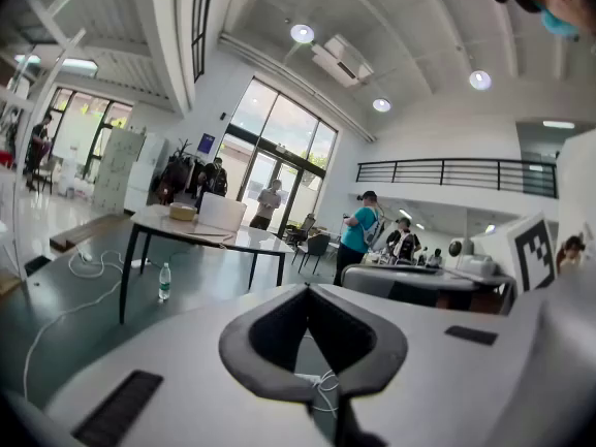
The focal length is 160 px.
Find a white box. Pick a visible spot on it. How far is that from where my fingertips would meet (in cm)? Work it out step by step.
Where the fingertips would meet: pixel (316, 279), depth: about 11.0 cm
White box: pixel (222, 215), depth: about 114.8 cm
Forward = object depth - fingertip depth = 114.8 - 11.0 = 103.8 cm
Right of the fingertips: about -65.9 cm
Down from the fingertips: about 0.4 cm
Total distance = sqrt(forward^2 + right^2 + down^2) = sqrt(103.8^2 + (-65.9)^2 + 0.4^2) = 123.0 cm
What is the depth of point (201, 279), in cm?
156.9
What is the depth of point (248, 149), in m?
4.235
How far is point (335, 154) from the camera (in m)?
5.582
